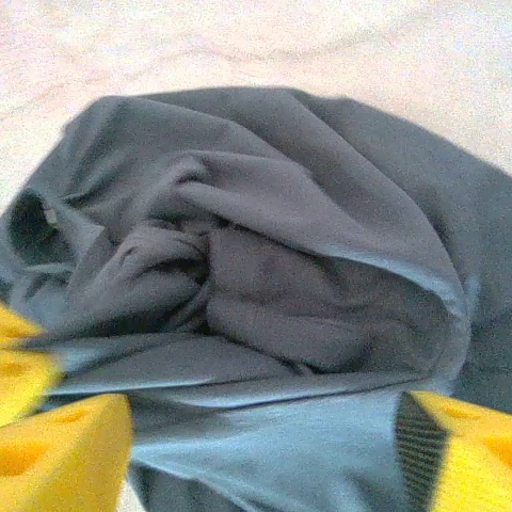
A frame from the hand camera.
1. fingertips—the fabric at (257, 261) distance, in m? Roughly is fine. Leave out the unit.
0.11
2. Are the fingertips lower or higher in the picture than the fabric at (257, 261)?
lower
